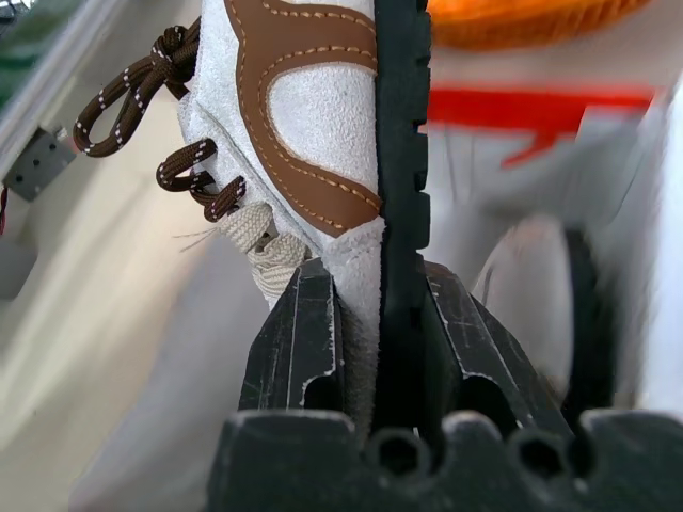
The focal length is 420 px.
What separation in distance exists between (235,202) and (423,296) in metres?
0.056

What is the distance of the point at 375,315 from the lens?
0.259 ft

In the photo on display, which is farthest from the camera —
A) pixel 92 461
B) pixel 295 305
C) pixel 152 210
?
pixel 152 210

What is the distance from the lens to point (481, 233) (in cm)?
21.0

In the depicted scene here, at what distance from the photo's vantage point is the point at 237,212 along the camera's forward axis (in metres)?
0.109

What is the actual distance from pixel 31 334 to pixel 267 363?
0.308 meters

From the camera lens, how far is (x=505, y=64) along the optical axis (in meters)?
0.277

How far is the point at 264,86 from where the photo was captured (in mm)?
90

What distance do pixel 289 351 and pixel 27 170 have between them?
39.9 centimetres

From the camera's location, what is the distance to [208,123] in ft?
0.336

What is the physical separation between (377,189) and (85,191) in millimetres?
352

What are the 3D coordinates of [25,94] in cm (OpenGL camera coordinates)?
(-24.3, 12.5, -32.4)

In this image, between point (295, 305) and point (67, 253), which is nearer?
point (295, 305)

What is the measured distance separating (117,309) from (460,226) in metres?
0.224

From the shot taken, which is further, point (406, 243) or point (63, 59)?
point (63, 59)

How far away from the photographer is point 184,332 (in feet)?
0.830

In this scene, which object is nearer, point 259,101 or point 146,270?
point 259,101

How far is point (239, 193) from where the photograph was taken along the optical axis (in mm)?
106

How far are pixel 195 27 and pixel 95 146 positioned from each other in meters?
0.042

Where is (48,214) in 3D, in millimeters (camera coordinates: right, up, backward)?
(-245, 34, -355)

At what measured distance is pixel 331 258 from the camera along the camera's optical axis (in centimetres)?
8.3

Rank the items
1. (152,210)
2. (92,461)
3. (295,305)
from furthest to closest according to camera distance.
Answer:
(152,210)
(92,461)
(295,305)

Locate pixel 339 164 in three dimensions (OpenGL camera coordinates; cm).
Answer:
(0.1, 1.8, -8.6)
